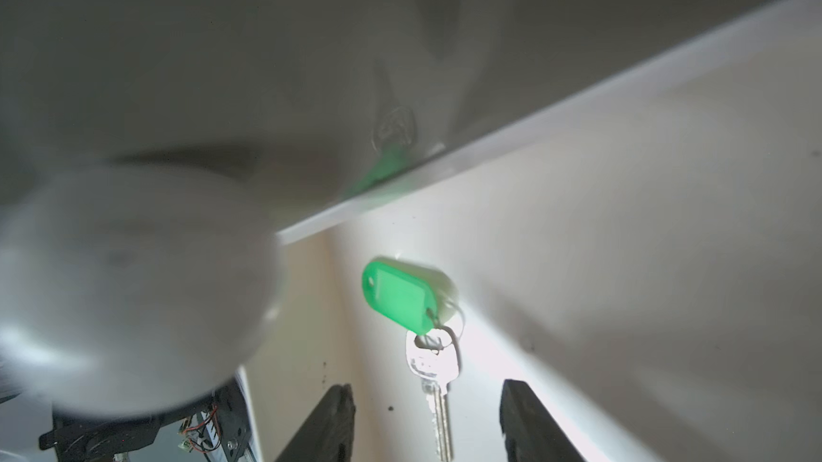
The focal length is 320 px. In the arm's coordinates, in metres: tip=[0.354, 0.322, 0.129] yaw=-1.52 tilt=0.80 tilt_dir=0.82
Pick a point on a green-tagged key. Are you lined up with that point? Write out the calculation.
Green-tagged key: pixel (400, 297)
Where the gripper would land if lowered vertically: (476, 342)
Error right in the image ≈ -0.035 m
Error up in the image ≈ 0.015 m
Image right, in the arm's axes = (cos(yaw), sin(yaw)) = (cos(-1.52), sin(-1.52)) = (0.051, -0.999)
Image up, in the arm's axes = (-sin(yaw), cos(yaw)) = (0.999, 0.051)
Move = error right × image right + error up × image up = -0.035 × (0.051, -0.999) + 0.015 × (0.999, 0.051) = (0.013, 0.036) m
Goal = tip + move = (0.354, 0.322) + (0.013, 0.036) = (0.367, 0.358) m
Length of the move = √(0.013² + 0.036²) = 0.038 m
Lined up (within 0.02 m)? 0.038 ≥ 0.02, so no
